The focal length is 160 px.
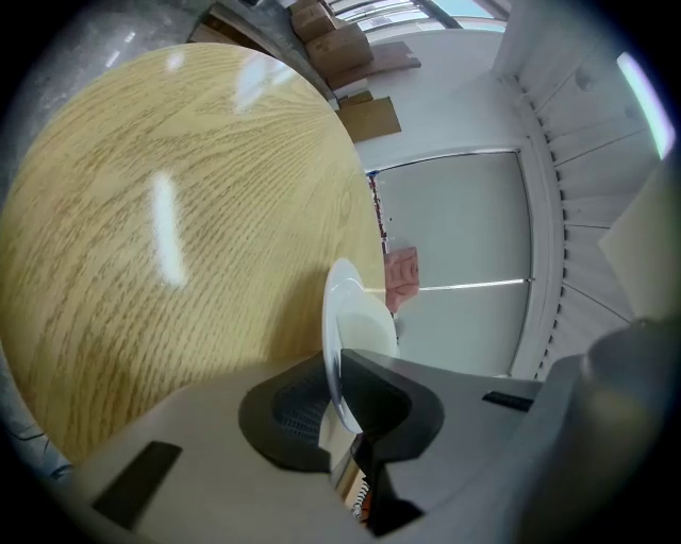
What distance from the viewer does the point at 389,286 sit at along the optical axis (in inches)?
73.99

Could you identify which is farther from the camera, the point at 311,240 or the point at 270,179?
the point at 311,240

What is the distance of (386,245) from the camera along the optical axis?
205.5cm

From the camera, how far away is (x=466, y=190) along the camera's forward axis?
1.51 meters

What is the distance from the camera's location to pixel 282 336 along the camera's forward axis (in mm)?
97

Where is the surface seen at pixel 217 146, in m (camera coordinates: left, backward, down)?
(0.060, -0.057, -0.064)

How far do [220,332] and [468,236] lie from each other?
2324 mm

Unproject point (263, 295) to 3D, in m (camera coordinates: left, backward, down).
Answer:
(0.042, -0.086, 0.014)

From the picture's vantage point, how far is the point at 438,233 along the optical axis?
1.76m

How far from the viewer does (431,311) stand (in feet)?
6.54

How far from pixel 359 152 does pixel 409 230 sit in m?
1.18

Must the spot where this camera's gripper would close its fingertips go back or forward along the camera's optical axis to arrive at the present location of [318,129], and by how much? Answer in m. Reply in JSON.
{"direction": "forward", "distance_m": 0.046}

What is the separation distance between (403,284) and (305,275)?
1974 millimetres

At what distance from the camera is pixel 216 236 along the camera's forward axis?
6.2cm

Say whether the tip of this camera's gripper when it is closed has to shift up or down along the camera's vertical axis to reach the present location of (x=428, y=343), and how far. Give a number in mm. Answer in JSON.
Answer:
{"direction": "down", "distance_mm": 1019}

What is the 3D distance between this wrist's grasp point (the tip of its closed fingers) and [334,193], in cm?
16.9

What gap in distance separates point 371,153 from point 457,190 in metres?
1.14

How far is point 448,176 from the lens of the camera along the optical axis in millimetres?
1558

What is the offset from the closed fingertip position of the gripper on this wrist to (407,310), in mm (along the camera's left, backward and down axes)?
(-978, -2021, 494)

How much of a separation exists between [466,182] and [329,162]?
2256 millimetres

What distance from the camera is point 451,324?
1908mm

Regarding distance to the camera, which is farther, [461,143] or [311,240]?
[461,143]

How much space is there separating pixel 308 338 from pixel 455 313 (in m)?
2.45

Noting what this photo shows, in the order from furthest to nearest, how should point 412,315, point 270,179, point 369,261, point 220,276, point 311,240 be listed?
point 412,315 → point 369,261 → point 311,240 → point 270,179 → point 220,276

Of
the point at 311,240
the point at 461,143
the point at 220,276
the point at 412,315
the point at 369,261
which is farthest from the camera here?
the point at 412,315

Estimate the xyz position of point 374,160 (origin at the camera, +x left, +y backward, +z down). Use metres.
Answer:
(-0.453, -1.720, -1.373)

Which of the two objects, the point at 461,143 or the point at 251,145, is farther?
the point at 461,143
